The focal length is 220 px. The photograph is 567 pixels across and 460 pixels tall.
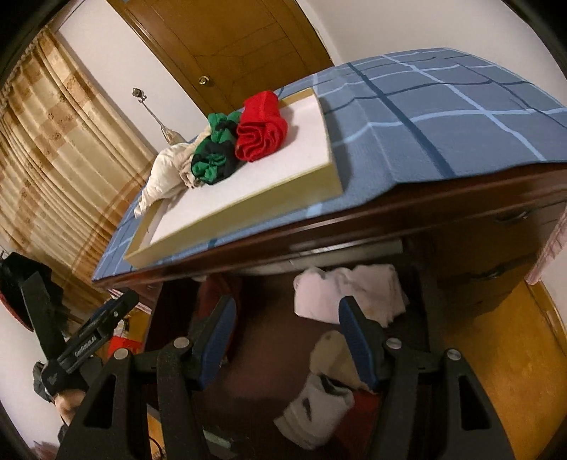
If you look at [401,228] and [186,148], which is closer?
[401,228]

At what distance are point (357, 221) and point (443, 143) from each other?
4.56 inches

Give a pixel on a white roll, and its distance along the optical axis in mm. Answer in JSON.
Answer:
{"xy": [315, 414], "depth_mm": 176}

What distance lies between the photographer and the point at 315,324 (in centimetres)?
27.1

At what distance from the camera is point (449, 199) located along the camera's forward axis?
118mm

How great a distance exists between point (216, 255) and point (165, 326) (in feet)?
0.782

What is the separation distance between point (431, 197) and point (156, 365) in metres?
0.181

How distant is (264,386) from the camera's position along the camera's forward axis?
0.807 feet

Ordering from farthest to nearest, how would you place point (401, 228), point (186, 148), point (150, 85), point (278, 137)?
point (150, 85) > point (186, 148) > point (278, 137) > point (401, 228)

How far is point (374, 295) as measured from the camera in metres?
0.227

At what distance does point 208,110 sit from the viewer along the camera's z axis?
117.3cm

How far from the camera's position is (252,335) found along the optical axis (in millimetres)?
307

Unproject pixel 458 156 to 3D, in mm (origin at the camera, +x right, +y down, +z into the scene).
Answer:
(142, -72, 125)

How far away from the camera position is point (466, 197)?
0.369 ft

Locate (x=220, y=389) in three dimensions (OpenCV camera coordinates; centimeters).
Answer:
(-10.1, 22.7, 27.2)

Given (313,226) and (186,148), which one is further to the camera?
(186,148)

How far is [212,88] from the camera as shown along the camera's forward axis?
107.0cm

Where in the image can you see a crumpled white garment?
(351,291)

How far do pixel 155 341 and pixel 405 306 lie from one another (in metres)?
0.387
